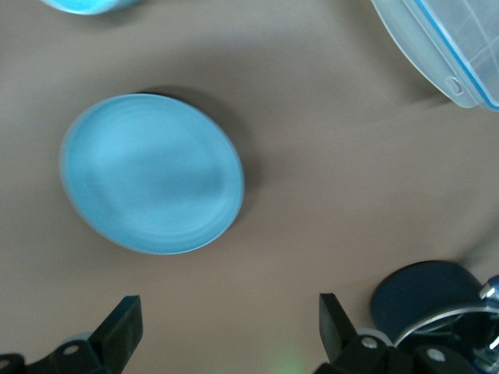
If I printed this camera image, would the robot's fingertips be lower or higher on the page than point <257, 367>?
In the camera image, the robot's fingertips appear higher than point <257, 367>.
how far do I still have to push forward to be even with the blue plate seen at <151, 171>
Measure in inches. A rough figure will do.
About 8 inches.
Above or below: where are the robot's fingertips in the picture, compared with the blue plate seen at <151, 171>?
The robot's fingertips appear below the blue plate seen at <151, 171> in the picture.
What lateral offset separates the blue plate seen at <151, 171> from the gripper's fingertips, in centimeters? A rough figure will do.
Roughly 11 centimeters to the left.
